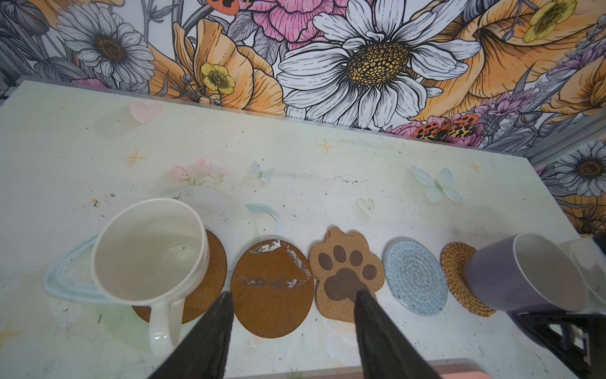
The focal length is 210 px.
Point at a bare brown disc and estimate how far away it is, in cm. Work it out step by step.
Position in the image: (272, 279)
Edges: (230, 288), (313, 288)
Apparent size = 313 − 230 = 83 px
True size ≈ 10.6 cm
Distance from the camera = focal length × true size / apparent size = 210 × 10.6 / 83 = 26.8 cm
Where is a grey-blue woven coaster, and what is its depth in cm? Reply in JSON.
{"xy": [415, 277], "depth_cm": 32.7}
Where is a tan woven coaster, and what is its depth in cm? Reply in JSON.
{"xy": [457, 251], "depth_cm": 37.1}
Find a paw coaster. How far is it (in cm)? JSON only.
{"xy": [348, 270], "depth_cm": 30.9}
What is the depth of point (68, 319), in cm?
22.4
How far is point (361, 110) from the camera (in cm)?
45.9
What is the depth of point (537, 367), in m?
0.309
